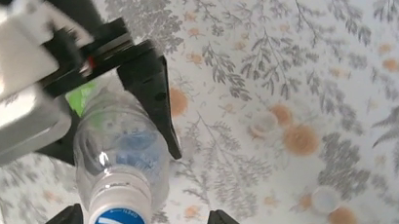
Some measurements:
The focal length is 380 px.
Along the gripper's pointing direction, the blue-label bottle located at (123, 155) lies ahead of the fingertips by 6 cm.
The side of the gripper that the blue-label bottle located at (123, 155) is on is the left.
